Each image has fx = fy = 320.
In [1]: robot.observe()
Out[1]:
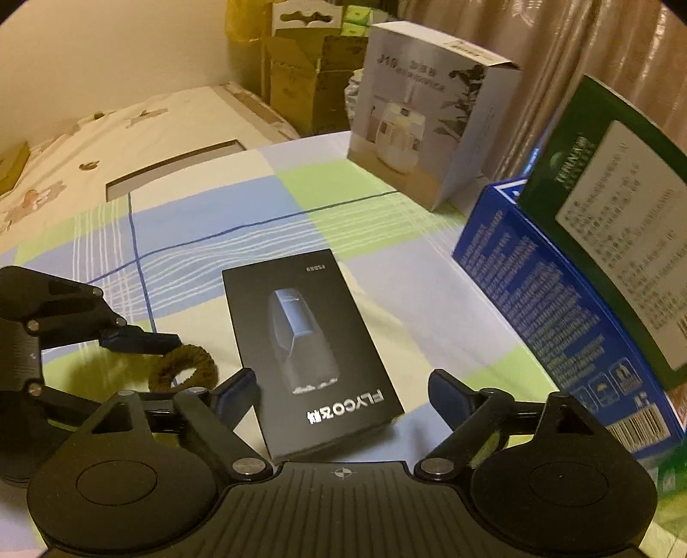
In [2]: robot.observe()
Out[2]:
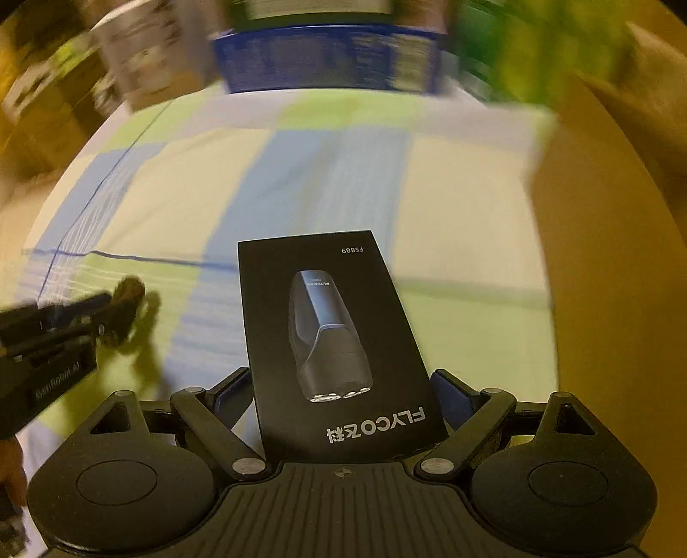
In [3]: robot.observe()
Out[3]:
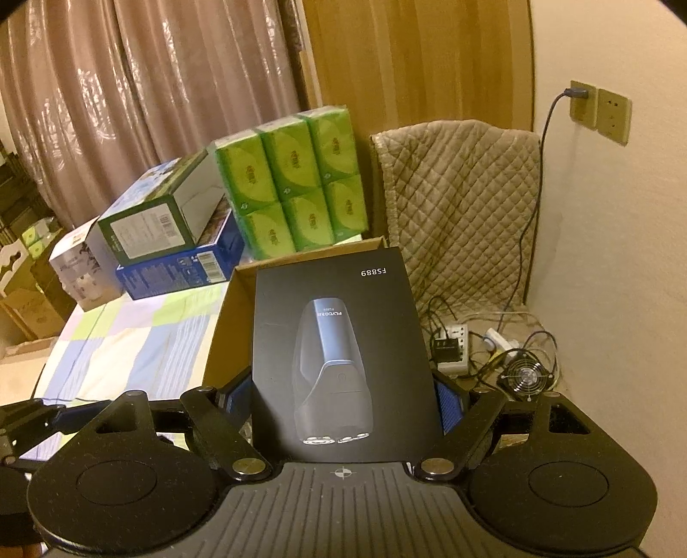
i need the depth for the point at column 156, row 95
111.1 cm

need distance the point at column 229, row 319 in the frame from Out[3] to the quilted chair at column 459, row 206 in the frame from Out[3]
55.9 cm

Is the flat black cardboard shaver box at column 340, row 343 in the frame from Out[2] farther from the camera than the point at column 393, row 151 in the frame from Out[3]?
nope

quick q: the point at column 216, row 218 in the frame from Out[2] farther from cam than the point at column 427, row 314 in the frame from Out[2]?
yep

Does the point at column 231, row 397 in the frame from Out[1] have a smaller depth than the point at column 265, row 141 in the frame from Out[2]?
yep

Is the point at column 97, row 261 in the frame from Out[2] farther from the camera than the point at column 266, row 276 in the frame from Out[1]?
yep

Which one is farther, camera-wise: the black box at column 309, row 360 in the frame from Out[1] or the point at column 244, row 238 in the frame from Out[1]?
the point at column 244, row 238 in the frame from Out[1]

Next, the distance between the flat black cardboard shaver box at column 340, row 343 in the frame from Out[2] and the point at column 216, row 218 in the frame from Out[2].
18.8 cm

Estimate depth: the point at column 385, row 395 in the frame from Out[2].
11.6 cm

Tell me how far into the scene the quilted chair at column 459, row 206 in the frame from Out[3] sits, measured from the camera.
68.2 cm

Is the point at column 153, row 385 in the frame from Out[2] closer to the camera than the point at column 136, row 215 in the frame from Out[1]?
yep

